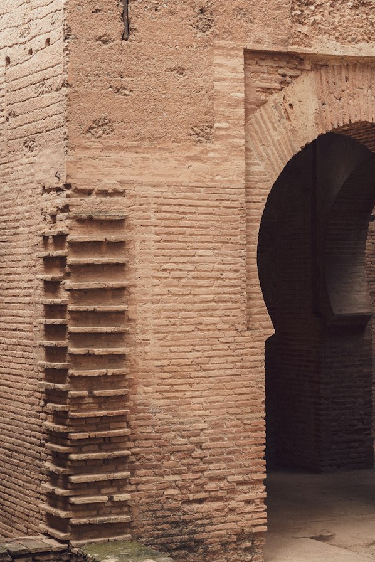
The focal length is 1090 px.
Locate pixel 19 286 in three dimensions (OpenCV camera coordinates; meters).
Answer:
(-1.31, 0.05, 8.42)

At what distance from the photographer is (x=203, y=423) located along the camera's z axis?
26.1ft

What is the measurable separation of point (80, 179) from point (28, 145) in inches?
32.5

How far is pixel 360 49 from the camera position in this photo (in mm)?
8654

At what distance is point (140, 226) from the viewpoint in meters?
7.76

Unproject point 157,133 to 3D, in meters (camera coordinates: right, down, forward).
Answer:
(-0.22, -1.06, 7.82)

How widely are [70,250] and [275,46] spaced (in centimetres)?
231

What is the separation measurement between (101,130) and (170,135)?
544mm

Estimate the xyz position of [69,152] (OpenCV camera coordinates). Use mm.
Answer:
(-813, -887, 7502)

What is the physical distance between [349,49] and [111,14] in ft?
6.71

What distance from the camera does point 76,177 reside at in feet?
24.8

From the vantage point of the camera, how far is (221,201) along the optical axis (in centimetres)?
806

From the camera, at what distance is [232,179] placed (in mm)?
8113

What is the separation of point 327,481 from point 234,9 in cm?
544

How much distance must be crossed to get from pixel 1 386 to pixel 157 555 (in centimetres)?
226

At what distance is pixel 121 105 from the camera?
7702mm

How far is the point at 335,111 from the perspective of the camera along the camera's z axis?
8667 mm

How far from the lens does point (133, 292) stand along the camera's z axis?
774 centimetres

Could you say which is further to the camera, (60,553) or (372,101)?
(372,101)
